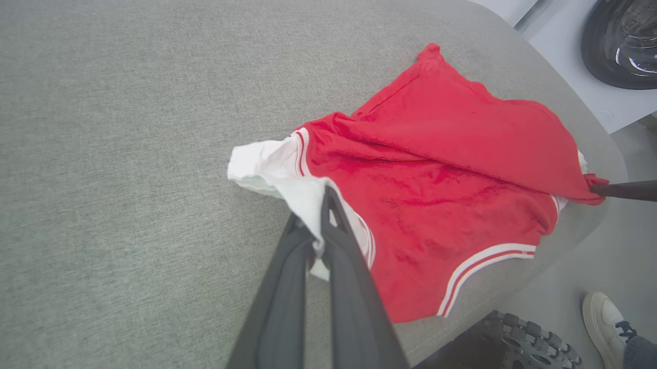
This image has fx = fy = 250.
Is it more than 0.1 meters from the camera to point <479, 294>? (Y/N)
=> Y.
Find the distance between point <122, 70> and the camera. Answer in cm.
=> The depth is 22.2 centimeters.
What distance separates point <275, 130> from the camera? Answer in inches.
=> Somewhere near 9.1 inches.
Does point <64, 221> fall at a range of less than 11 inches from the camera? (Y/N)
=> Y.
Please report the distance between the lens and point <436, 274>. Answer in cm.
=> 21.7 centimeters.
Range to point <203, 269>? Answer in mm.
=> It's about 173 millimeters away.
